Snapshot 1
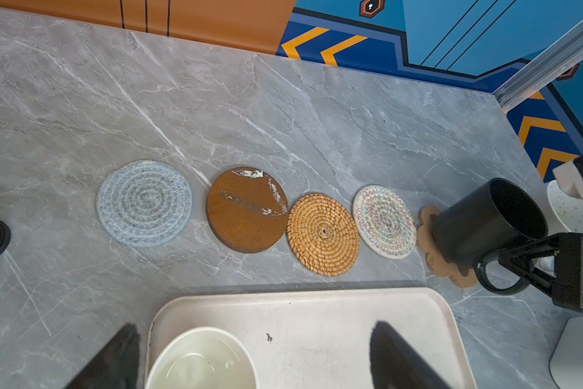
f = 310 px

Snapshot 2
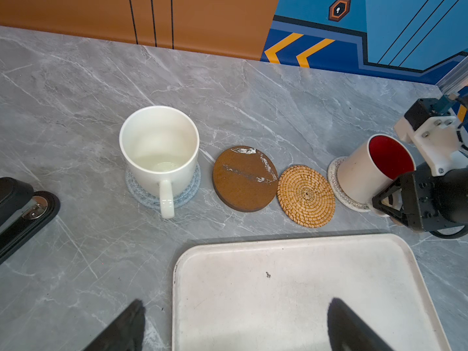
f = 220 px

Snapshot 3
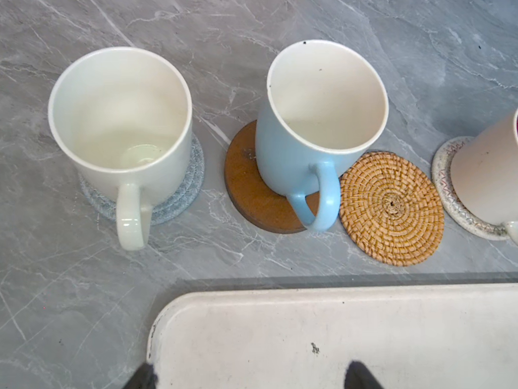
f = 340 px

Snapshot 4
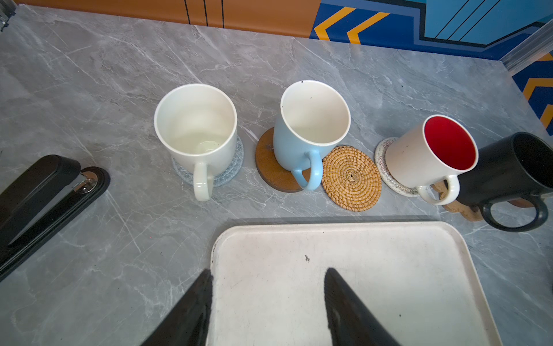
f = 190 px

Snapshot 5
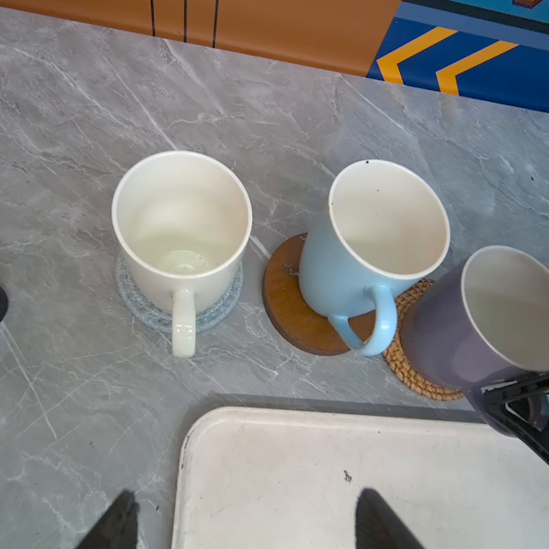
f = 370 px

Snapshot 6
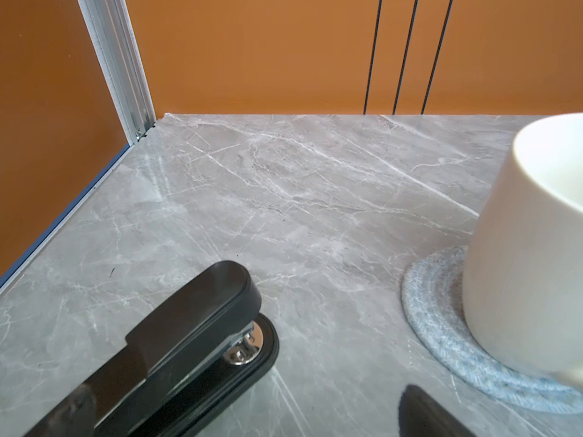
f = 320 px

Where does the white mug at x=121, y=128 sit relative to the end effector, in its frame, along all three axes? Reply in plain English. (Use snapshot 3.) 10.1 centimetres to the left, 0.7 centimetres up and 20.1 centimetres forward to reach the white mug at x=121, y=128.
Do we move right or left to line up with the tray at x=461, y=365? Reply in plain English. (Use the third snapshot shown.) Right.
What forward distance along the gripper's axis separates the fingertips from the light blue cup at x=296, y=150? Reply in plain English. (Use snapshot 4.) 14.9 centimetres along the approach axis.
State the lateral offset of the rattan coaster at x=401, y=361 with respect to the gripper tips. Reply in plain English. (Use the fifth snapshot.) Estimate: 13.7 centimetres to the right.
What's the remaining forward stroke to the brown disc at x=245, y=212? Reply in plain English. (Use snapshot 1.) 26.6 centimetres more.
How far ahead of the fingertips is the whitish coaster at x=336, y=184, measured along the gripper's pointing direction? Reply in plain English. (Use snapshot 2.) The whitish coaster at x=336, y=184: 29.3 centimetres.
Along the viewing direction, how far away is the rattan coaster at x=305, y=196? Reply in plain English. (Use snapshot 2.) About 37.3 centimetres.
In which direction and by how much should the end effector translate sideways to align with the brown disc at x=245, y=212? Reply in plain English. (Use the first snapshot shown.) Roughly 1.0 centimetres to the left.
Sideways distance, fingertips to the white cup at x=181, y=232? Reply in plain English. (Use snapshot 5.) 5.0 centimetres to the left, approximately.
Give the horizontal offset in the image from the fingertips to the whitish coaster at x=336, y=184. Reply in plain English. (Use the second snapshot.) About 18.2 centimetres to the right.
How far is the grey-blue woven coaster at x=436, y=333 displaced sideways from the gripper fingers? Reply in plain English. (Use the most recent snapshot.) It comes to 11.4 centimetres to the right.
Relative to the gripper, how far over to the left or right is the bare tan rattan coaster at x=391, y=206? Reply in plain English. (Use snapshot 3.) For the bare tan rattan coaster at x=391, y=206: 13.7 centimetres to the right.
